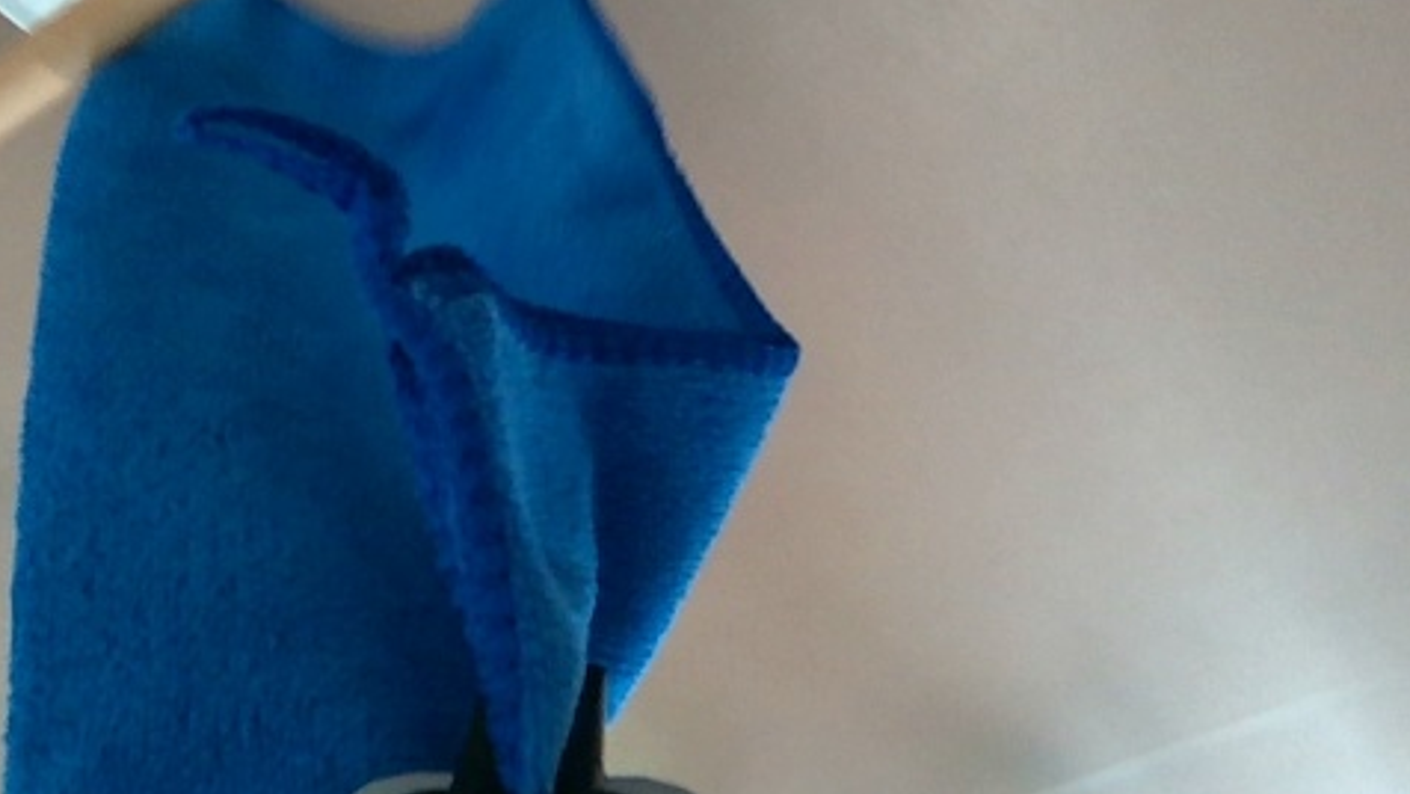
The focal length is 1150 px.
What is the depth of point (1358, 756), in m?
1.100
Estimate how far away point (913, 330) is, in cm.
52.4
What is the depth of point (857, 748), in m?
0.876
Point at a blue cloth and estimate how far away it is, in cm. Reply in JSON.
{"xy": [410, 371], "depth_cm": 14.7}
